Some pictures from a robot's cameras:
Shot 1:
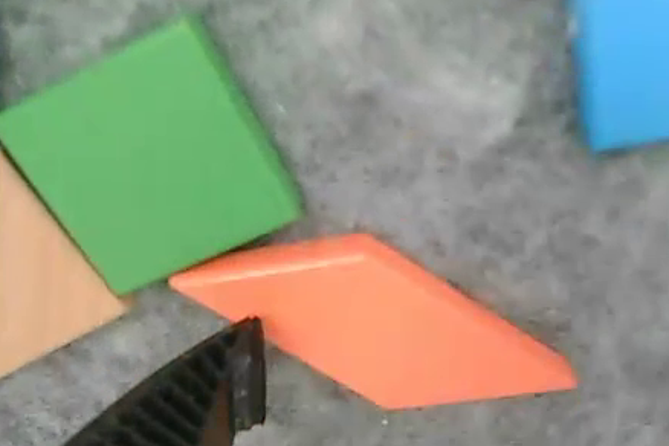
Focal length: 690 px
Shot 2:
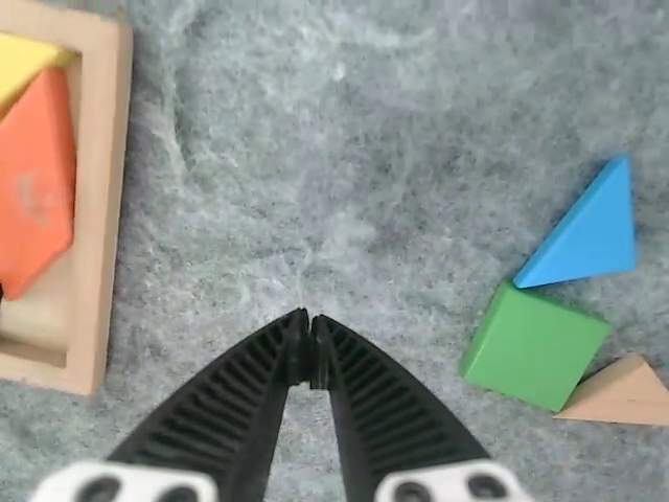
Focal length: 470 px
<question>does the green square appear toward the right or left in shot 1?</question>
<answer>left</answer>
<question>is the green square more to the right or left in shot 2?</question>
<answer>right</answer>
